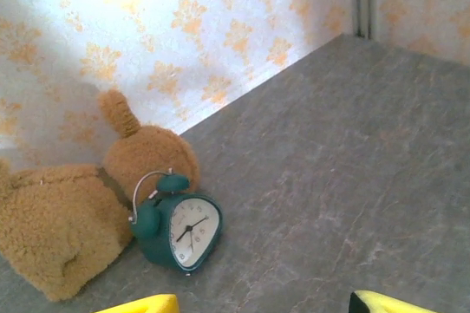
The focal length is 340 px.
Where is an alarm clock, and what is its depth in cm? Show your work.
Position in the image: (175, 226)
Edge pixels: (134, 191), (209, 253)
Size in the image = √((209 − 134)² + (253 − 191)²) = 97 px
Real size ≈ 10.6 cm
Depth = focal length × real size ÷ size in the image = 340 × 10.6 ÷ 97 = 37.2 cm
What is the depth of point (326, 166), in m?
0.450
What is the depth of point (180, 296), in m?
0.369
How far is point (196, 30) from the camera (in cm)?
51.1
